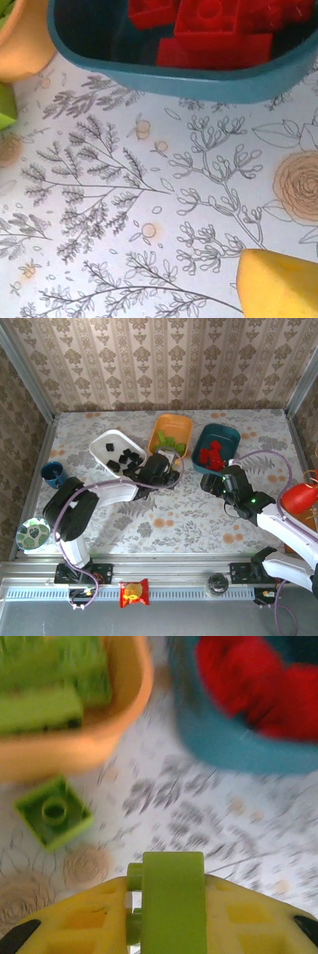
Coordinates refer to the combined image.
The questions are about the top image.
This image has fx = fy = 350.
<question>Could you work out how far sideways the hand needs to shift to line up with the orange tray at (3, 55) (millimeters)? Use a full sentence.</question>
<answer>Compared with the fingertips, the orange tray at (3, 55) sits off to the side by 75 millimeters to the left.</answer>
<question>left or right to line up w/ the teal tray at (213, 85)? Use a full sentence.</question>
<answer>To center on the teal tray at (213, 85), the arm must translate right.</answer>
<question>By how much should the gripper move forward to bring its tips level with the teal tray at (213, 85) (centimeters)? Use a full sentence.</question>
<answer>Measured along the approach axis, the fingertips are short of the teal tray at (213, 85) by 9.3 centimeters.</answer>
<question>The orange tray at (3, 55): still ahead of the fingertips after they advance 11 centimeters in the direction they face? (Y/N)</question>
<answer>Y.</answer>
